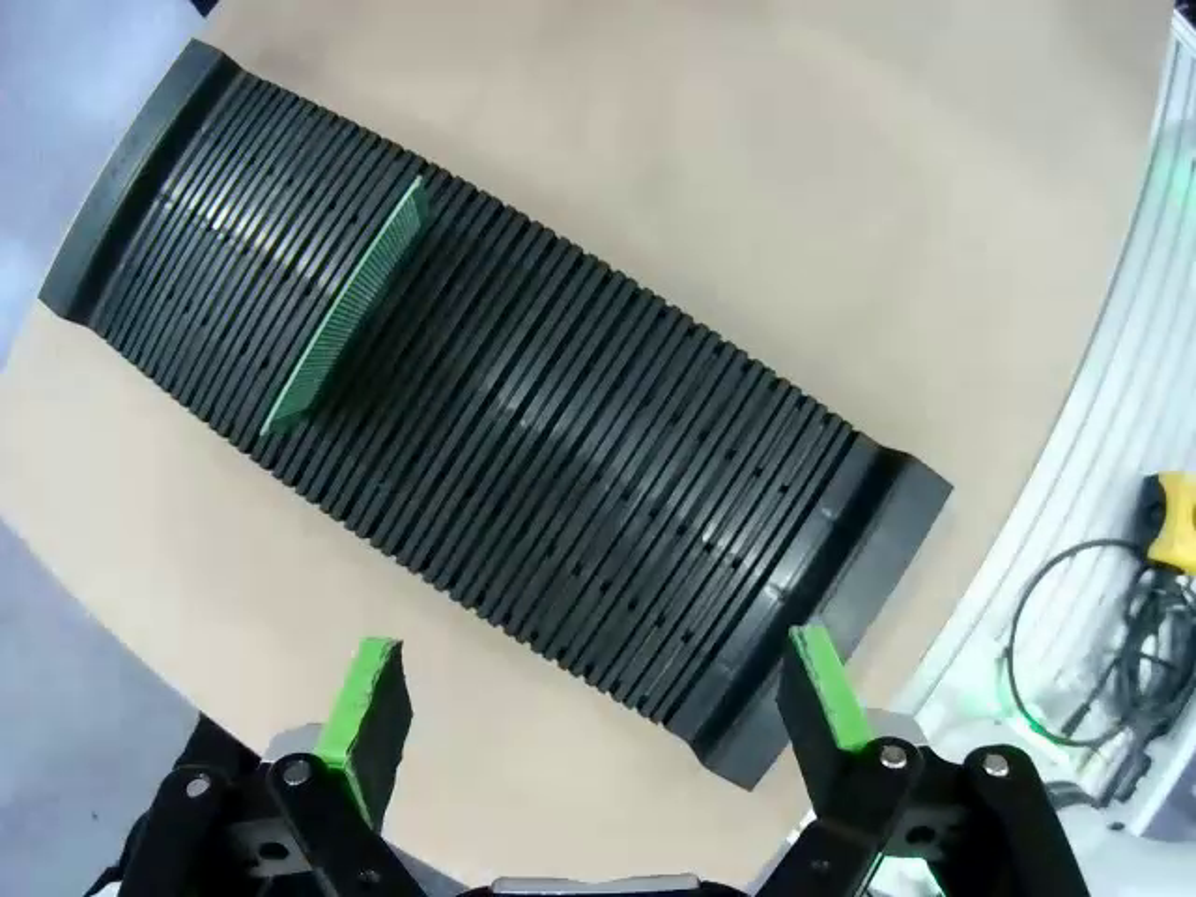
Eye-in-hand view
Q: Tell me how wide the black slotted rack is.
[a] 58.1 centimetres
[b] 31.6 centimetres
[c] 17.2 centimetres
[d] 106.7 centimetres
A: c
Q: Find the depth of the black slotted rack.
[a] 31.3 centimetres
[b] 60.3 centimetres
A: a
